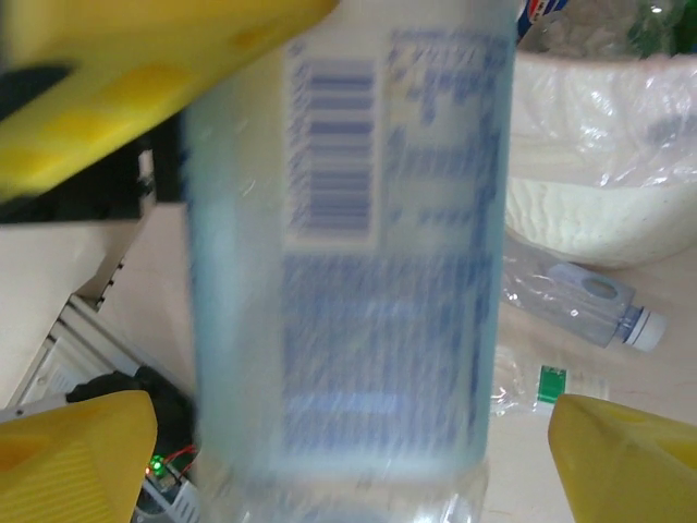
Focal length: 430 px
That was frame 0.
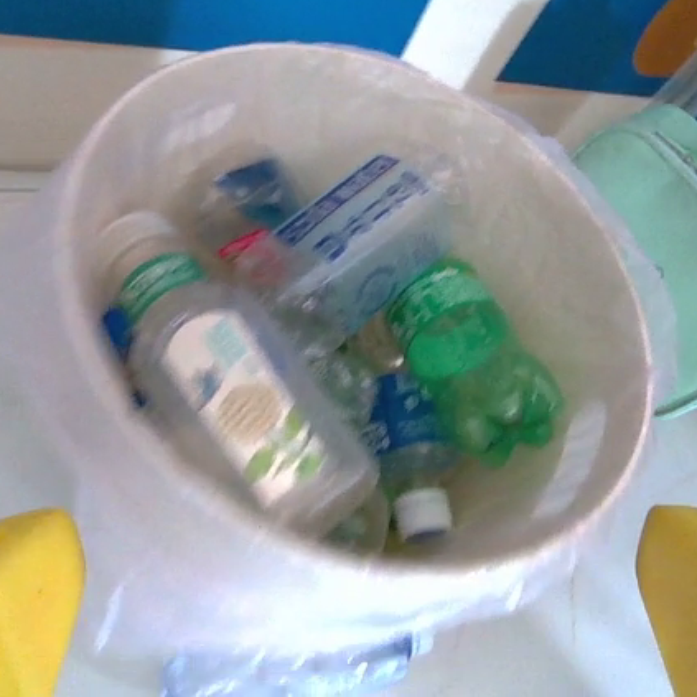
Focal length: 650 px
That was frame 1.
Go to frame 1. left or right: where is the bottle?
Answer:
left
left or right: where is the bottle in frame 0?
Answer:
right
